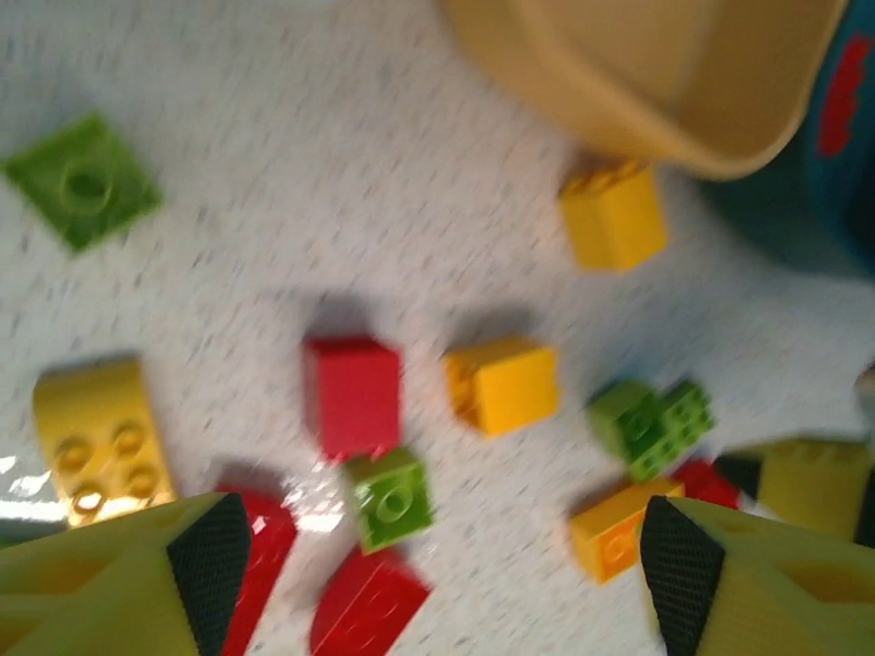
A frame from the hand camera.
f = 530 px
[request] To have a horizontal scan of the image reach the yellow lego at pixel (613, 217) only after the small green lego at pixel (390, 498), should it begin at the right or left edge?
[reply] Left.
[request] If a sheet were pulled sideways across the picture so it covered the yellow lego at pixel (613, 217) before the small green lego at pixel (390, 498), which side would it come from, right or left?
[reply] Right.
[request] Cropping away the lower part of the picture bit by bit, which of the yellow lego at pixel (613, 217) or the small green lego at pixel (390, 498) is the last to remain?
[reply] The yellow lego.
